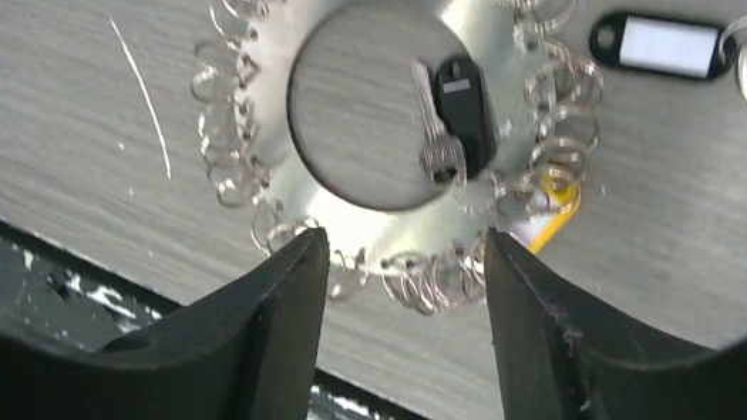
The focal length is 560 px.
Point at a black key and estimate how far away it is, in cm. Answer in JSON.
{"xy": [457, 113], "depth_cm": 21.9}
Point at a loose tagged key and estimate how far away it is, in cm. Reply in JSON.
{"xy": [659, 44], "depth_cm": 19.4}
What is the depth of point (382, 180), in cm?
23.6
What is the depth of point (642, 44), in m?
0.196
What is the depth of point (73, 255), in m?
0.297
